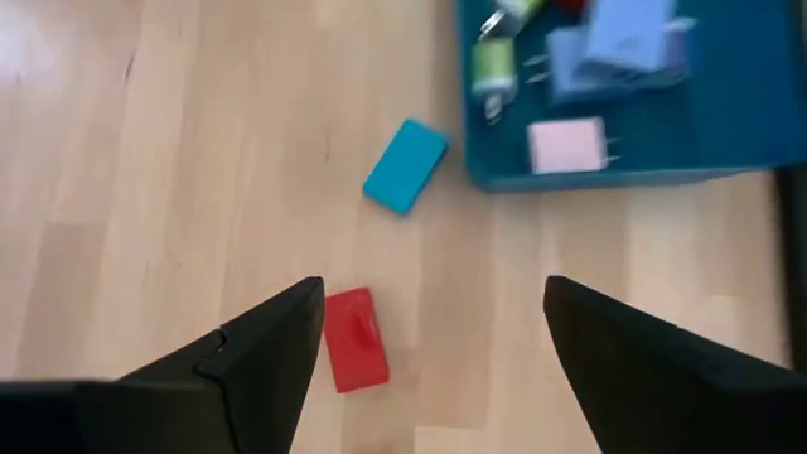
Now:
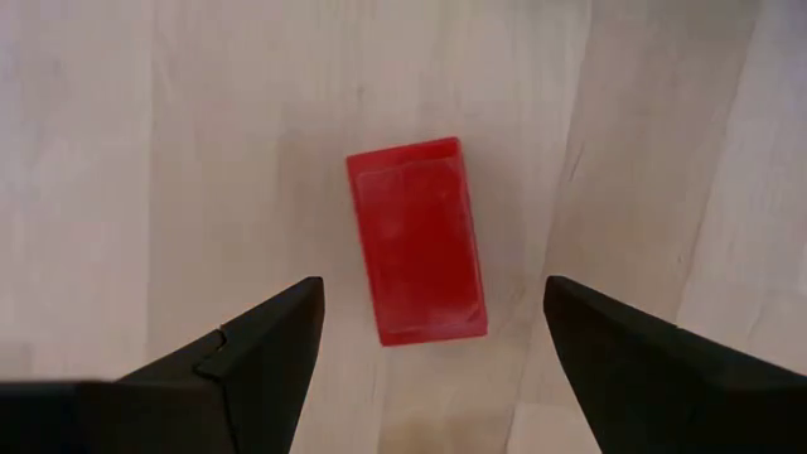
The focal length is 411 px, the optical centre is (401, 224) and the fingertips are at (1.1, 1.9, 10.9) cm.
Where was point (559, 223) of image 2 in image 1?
[421, 326]
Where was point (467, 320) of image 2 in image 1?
[379, 373]
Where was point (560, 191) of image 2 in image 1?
[420, 309]
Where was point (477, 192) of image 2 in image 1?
[380, 311]
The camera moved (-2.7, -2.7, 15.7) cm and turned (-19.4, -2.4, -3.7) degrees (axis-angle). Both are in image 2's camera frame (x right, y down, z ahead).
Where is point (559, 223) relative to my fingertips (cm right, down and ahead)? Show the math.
Match in image 1: (421, 326)
Lens distortion: small
Without the rotation = (421, 326) rotated by (19.4, 2.4, 3.7) degrees = (436, 186)
Parallax in x = 436 - 559 = -123 px
Pixels from centre = 436 - 401 = 35 px
Depth = (focal length * move right - pixels from centre * move ahead) / parallax = (411 * (-2.7) - 35 * 15.7) / (-123) = (-1109.7 - 549.5) / (-123) = -1659.2 / (-123) = 13.5 cm
Right of the camera = (x - centre x) * depth / focal length = (559 - 401) * 13.5 / 411 = 5.2 cm
Down from the camera = (y - centre y) * depth / focal length = (223 - 224) * 13.5 / 411 = 0.0 cm
Offset = (right, down, depth) - fingertips = (5.2, 0.0, 13.5) - (1.1, 1.9, 10.9) = (4.1, -1.9, 2.6) cm
Would the fingertips close on that exact spot? no
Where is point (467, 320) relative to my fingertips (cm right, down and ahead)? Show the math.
Match in image 1: (379, 373)
Lens distortion: small
Without the rotation = (379, 373) rotated by (19.4, 2.4, 3.7) degrees = (393, 227)
Parallax in y = 227 - 320 = -93 px
Pixels from centre = 227 - 224 = 3 px
Depth = (focal length * move down - pixels from centre * move ahead) / parallax = (411 * (-2.7) - 3 * 15.7) / (-93) = (-1109.7 - 47.1) / (-93) = -1156.8 / (-93) = 12.4 cm
Right of the camera = (x - centre x) * depth / focal length = (467 - 401) * 12.4 / 411 = 2.0 cm
Down from the camera = (y - centre y) * depth / focal length = (320 - 224) * 12.4 / 411 = 2.9 cm
Offset = (right, down, depth) - fingertips = (2.0, 2.9, 12.4) - (1.1, 1.9, 10.9) = (0.9, 1.0, 1.5) cm
Would the fingertips close on that exact spot? maybe
